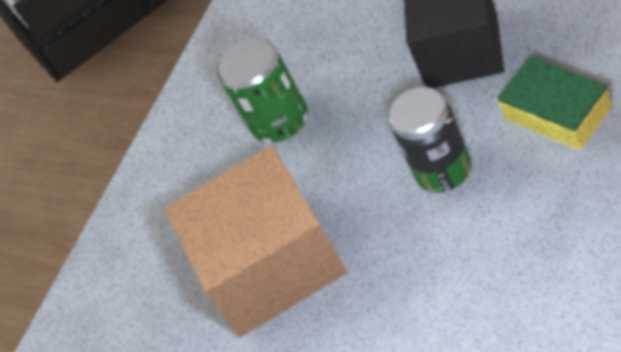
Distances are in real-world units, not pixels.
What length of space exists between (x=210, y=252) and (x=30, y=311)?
4.197ft

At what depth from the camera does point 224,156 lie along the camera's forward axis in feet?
5.13

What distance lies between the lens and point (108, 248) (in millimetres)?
1539

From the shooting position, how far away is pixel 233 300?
1.36 m

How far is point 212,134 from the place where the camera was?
159.2 cm

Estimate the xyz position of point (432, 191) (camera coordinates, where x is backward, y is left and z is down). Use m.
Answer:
(-1.418, -0.132, 0.017)

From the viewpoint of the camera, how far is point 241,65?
148.4cm

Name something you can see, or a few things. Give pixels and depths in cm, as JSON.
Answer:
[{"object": "can", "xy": [262, 91], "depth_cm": 147.6}, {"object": "jar", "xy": [431, 139], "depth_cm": 134.9}, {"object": "box", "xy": [453, 28], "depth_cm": 144.3}]

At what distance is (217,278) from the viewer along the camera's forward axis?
1.33 m

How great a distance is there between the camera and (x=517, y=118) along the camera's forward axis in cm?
142.9

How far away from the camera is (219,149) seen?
1.57 m

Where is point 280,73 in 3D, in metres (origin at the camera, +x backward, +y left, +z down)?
(-1.483, 0.034, -0.115)
